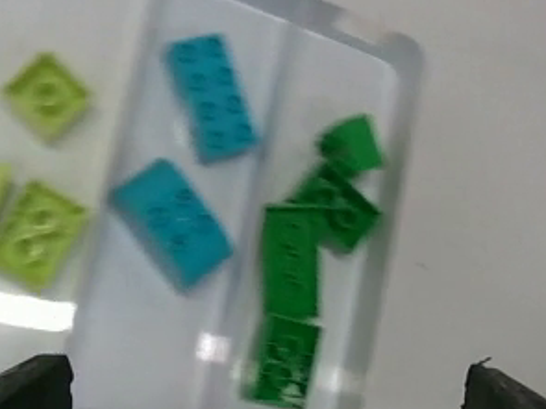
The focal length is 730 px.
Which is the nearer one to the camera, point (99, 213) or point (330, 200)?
point (99, 213)

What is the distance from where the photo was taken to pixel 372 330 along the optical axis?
1.398ft

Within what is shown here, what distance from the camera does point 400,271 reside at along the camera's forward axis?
441 millimetres

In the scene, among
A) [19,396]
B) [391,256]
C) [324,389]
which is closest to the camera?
[19,396]

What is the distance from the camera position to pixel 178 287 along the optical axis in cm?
38.3

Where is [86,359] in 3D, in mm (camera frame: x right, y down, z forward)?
(-95, 79, 366)

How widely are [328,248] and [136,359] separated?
127mm

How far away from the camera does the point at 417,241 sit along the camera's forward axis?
448mm

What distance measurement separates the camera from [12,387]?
0.121m

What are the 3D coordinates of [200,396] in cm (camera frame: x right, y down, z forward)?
(-3.9, 10.4, 38.3)

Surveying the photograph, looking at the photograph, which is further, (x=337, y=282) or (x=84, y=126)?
(x=337, y=282)

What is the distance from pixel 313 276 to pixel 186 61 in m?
0.132

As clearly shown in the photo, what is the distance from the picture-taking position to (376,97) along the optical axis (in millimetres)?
453

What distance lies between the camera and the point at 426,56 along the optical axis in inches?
18.38

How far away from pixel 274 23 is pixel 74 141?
13.6cm

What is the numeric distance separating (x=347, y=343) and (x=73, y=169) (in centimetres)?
18.0

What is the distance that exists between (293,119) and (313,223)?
6.9 centimetres

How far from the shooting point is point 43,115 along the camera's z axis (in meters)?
0.369

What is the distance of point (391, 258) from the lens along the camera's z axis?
1.445 feet

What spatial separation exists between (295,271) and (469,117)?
0.170 meters

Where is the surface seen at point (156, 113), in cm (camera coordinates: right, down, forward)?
(-6.3, -4.8, 40.3)

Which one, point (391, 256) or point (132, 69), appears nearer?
point (132, 69)

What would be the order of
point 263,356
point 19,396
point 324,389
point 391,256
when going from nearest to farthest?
point 19,396 → point 263,356 → point 324,389 → point 391,256
